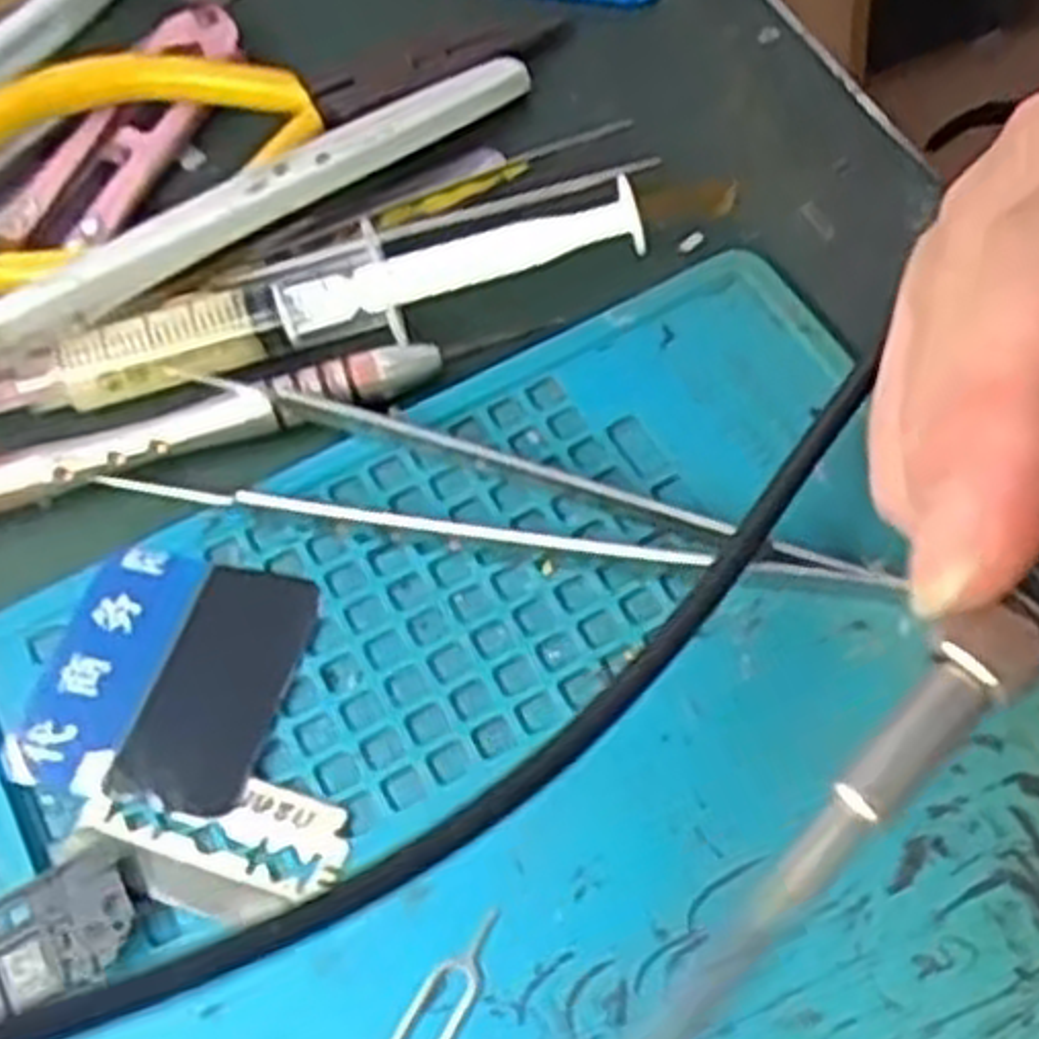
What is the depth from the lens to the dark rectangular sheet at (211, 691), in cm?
22.3
